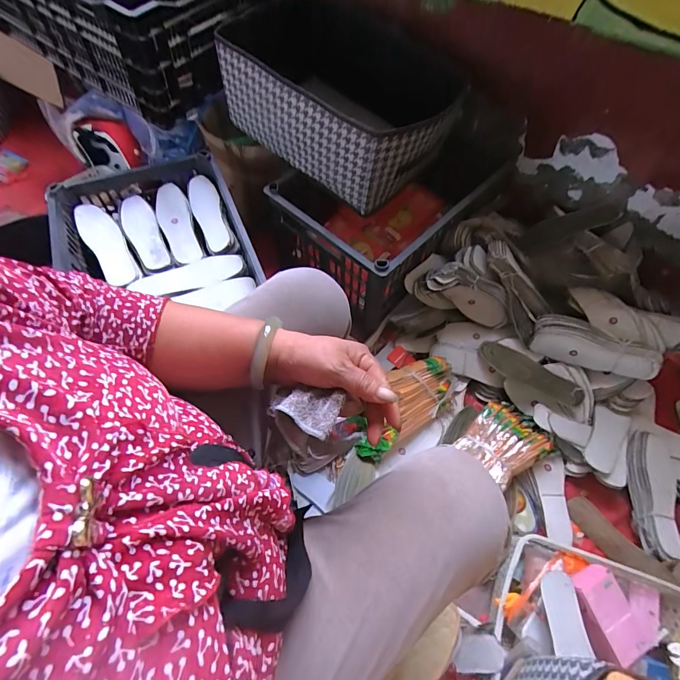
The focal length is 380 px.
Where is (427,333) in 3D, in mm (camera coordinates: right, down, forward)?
(202, -15, 877)

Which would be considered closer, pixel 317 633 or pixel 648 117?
pixel 317 633

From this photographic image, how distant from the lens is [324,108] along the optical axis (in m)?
0.654

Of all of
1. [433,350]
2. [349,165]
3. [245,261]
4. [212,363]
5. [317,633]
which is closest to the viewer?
[317,633]

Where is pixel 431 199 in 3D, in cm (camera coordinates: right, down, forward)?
(25.0, -38.1, 103.5)

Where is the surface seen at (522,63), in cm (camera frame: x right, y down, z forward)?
(36.3, -55.1, 75.9)

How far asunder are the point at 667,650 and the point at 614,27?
3.402 ft

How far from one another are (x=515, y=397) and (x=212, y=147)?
3.114 feet

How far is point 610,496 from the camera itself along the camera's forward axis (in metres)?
0.773

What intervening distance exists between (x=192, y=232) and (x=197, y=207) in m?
0.078

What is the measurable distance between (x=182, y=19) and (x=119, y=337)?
2.879 ft

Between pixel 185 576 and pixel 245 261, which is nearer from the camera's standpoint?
pixel 185 576

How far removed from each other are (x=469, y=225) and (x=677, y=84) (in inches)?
16.31

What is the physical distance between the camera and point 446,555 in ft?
1.056

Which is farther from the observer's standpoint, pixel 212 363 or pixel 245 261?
pixel 245 261

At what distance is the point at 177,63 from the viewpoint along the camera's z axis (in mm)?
877

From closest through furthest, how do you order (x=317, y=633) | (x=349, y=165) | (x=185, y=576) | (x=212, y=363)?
1. (x=185, y=576)
2. (x=317, y=633)
3. (x=212, y=363)
4. (x=349, y=165)

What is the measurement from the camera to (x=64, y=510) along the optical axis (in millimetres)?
162

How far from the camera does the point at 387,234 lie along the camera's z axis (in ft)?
3.349

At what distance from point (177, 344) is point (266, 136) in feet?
2.174

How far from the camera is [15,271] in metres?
0.286

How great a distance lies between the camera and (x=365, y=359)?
362 mm

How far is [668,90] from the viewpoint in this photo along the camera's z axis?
2.293 feet
